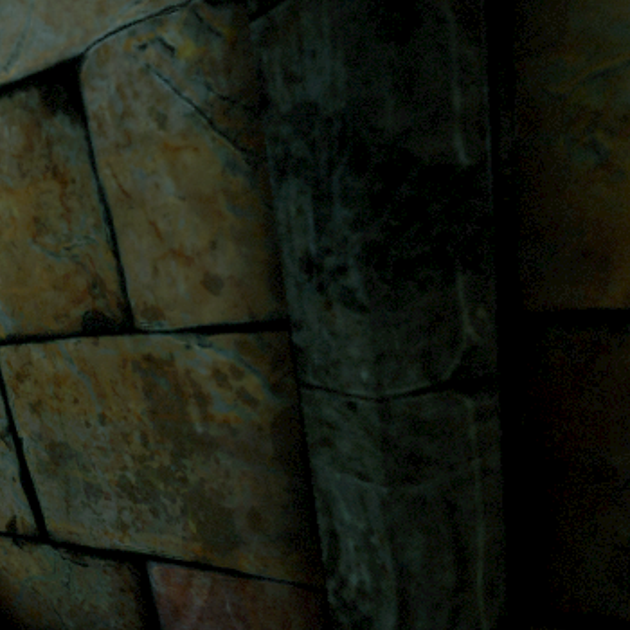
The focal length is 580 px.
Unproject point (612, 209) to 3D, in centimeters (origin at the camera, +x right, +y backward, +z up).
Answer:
(26, -60, 9)

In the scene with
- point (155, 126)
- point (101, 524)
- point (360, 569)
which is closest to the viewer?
point (360, 569)

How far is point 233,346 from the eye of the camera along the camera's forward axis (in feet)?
2.47

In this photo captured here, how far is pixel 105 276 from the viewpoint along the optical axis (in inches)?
31.2

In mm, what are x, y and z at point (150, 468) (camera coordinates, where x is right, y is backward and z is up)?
(-259, -848, -242)

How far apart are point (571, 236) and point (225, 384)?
43 cm

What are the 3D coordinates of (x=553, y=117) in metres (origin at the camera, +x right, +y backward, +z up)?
(0.21, -0.60, 0.17)

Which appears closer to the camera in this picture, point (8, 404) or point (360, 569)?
point (360, 569)

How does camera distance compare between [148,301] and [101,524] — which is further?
[101,524]

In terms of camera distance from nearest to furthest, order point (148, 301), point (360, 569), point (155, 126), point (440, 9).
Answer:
point (440, 9) → point (360, 569) → point (155, 126) → point (148, 301)

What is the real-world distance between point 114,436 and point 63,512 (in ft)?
0.72

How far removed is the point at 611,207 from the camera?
0.60 m

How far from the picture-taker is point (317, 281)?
0.55 metres

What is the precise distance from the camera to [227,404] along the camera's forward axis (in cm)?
78

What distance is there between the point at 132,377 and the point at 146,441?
105 millimetres

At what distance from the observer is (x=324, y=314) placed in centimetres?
56

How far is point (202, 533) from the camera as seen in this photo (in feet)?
2.77

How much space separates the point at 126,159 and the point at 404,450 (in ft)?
1.64

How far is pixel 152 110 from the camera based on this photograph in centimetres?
71

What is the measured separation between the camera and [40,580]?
3.30 ft

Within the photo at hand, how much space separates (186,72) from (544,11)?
364mm

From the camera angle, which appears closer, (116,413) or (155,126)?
(155,126)

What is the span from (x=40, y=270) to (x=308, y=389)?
489mm
